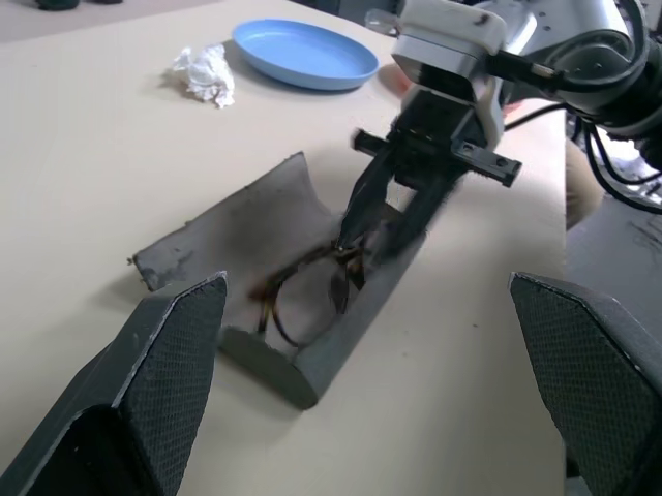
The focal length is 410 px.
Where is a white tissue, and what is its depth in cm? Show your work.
Position in the image: (208, 74)
Edges: (186, 83), (229, 70)
Size in pixels = √((229 − 186)² + (83 − 70)²) = 45 px
True size ≈ 4.6 cm
Depth = focal length × true size ÷ size in pixels = 410 × 4.6 ÷ 45 = 41.9 cm
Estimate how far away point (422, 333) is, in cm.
25.3
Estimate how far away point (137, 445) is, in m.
0.060
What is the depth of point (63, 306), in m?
0.215
